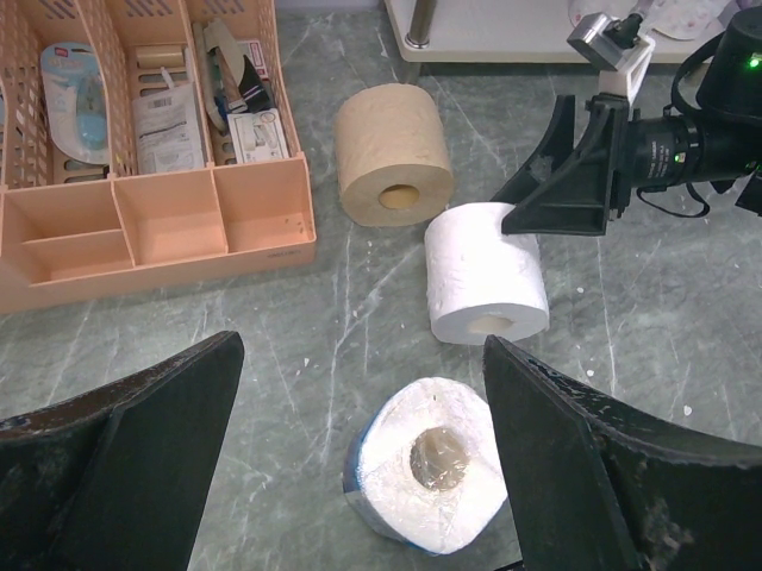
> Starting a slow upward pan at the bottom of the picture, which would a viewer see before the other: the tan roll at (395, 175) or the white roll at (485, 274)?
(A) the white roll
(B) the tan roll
(A)
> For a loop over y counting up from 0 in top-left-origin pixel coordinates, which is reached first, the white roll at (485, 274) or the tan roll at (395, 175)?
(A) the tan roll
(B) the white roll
(A)
